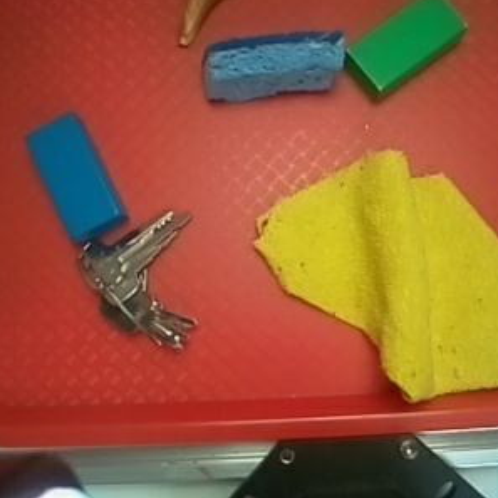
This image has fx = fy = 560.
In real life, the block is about 6.4 centimeters long.
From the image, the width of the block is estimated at 3.2 centimeters.
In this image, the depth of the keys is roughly 27.8 centimeters.
